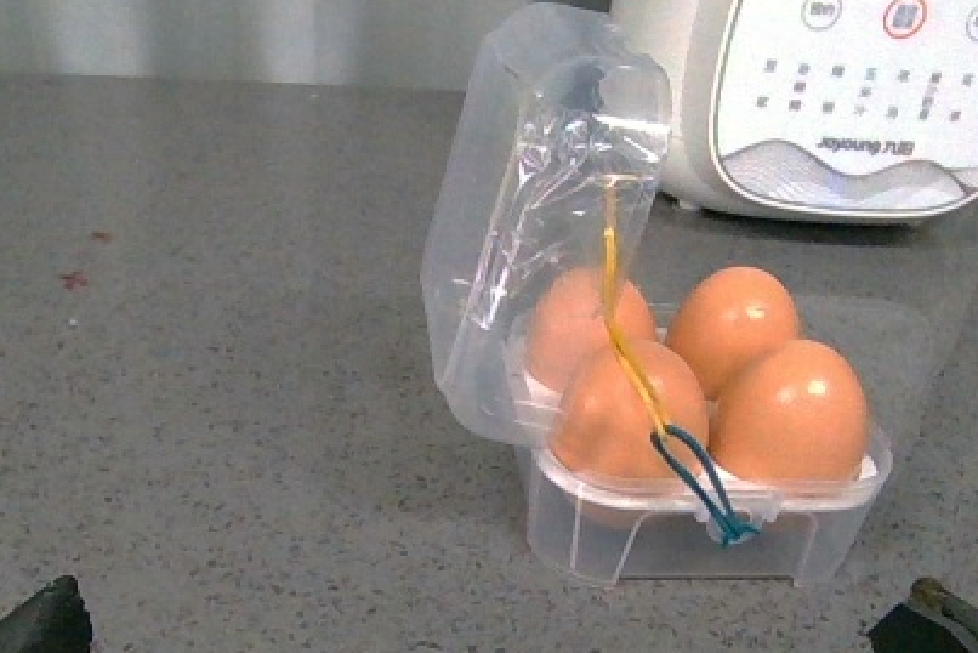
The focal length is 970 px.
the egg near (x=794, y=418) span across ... 3.8 centimeters.
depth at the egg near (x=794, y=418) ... 24.7 centimeters.
